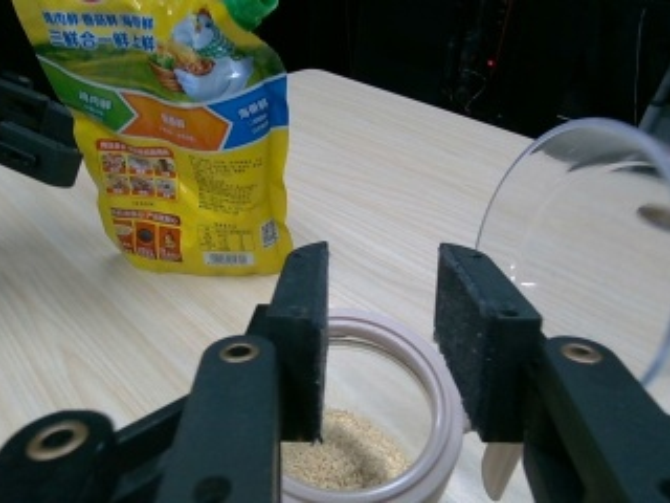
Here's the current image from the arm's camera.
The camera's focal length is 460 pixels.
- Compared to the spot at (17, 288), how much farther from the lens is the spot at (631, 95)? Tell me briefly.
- Just about 130.7 cm.
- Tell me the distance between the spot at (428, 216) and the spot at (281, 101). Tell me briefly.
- Estimated: 19.3 cm.
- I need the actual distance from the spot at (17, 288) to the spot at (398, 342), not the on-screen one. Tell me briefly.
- ~28.2 cm
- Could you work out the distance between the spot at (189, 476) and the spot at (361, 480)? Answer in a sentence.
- The distance is about 14.8 cm.
